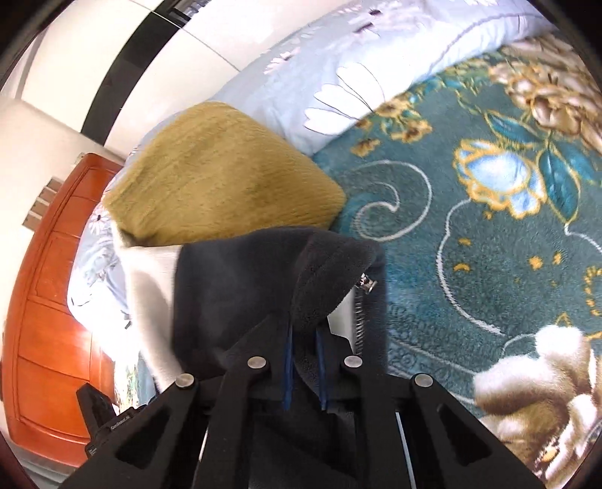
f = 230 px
Query: Estimate the distance between the camera and the quilt at x=339, y=64. Roughly is fine. Spell it out.
Result: Twenty centimetres.
Query: Estimate the distance between the camera and the mustard sweater at x=222, y=180. Roughly is fine. Spell it out.
Result: Twenty centimetres.
Query: Estimate the distance between the camera and the spot at pixel x=346, y=208. Roughly is fine. Spell it out.
Result: Twenty centimetres.
Query: Estimate the distance between the camera and the spot at pixel x=213, y=163. Roughly is fine. Spell it out.
Result: Nineteen centimetres.
Query: Estimate the distance between the camera and the spot at pixel x=476, y=157. Roughly is fine. Spell it out.
Result: Thirteen centimetres.
Query: Estimate the distance between the camera and the spot at pixel x=473, y=255. Roughly is fine. Spell it out.
Result: Twelve centimetres.
